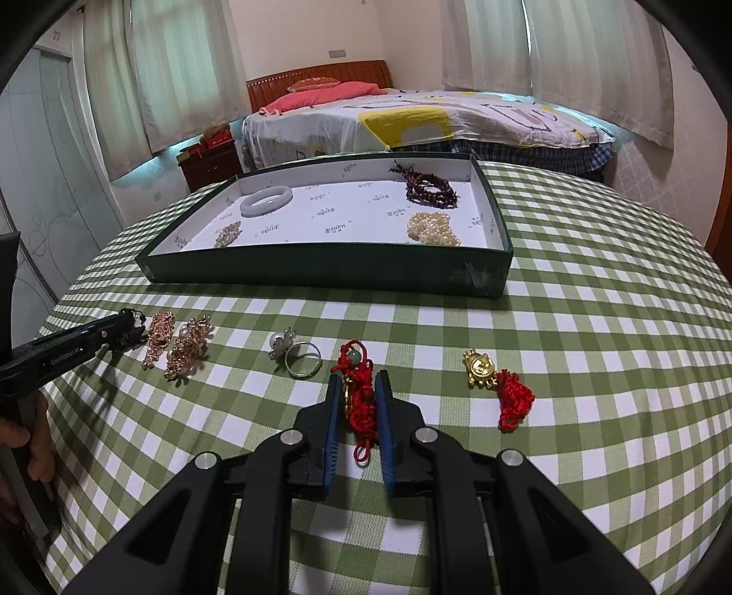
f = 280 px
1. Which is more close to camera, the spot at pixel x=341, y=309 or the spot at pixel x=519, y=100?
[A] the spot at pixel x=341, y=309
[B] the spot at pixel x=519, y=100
A
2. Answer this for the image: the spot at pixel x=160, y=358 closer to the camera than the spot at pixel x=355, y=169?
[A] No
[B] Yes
B
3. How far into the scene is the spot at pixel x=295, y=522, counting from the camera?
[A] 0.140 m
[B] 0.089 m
B
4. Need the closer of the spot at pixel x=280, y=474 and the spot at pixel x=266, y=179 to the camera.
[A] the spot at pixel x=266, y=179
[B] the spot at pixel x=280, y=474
B
